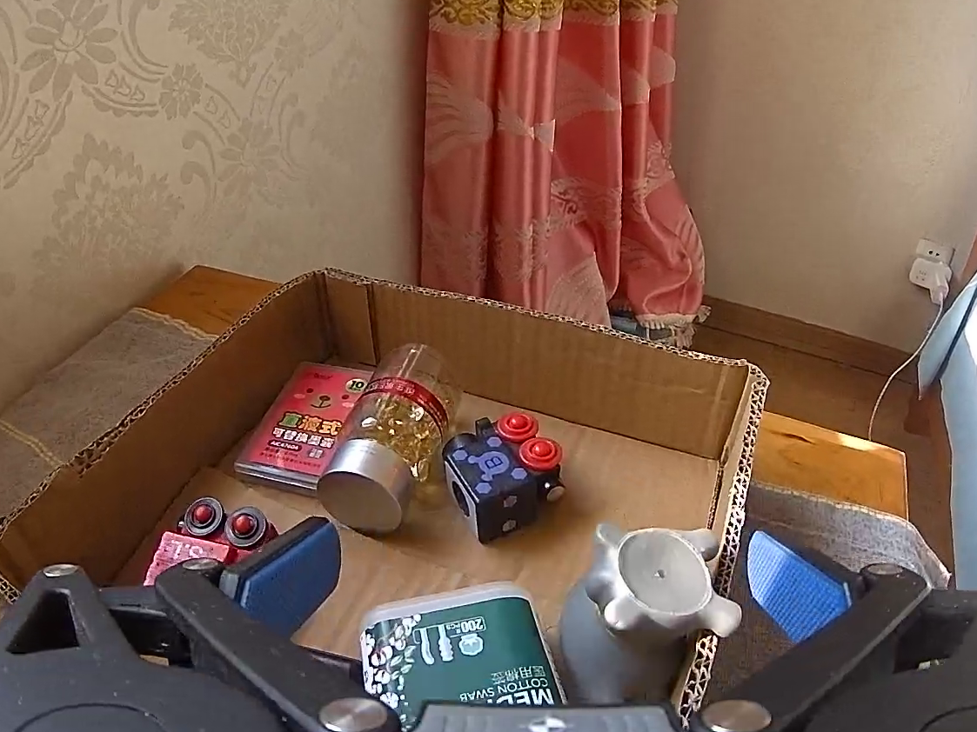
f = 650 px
To push the jar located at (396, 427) toward the grey toy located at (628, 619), should I put my hand on the left or right side of the jar, as seen from the camera?
a) left b) right
a

To push the grey toy toward the jar, which side of the grey toy does my hand go on, left or right, from the camera's view?
a) right b) left
a

If the robot was trying to centre the cardboard box located at (652, 427), did its aim overshoot to the right?
a) no b) yes
a

If someone wrongly assumed the jar and the grey toy were equally far from the camera, would they overestimate or underestimate how big the grey toy is compared with the jar?
a) overestimate b) underestimate
a

Would the lens need a shorter focus distance for the grey toy than for the jar?
a) yes b) no
a

Treating the picture as a map oriented with south at the top, which is further south: the jar or the grey toy?
a) the grey toy b) the jar
b

